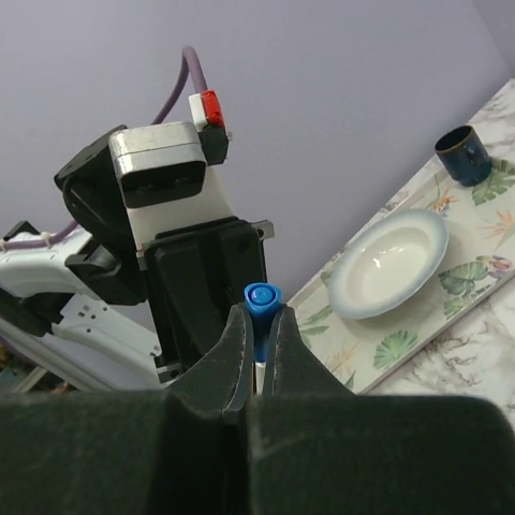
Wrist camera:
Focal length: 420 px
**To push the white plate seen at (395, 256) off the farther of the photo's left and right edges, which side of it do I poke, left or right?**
right

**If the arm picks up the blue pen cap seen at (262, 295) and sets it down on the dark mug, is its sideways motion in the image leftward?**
no

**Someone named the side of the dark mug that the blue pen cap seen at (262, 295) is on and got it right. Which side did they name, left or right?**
left

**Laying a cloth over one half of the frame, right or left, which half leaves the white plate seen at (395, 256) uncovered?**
left

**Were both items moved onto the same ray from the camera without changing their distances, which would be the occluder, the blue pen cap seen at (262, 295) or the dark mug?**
the blue pen cap

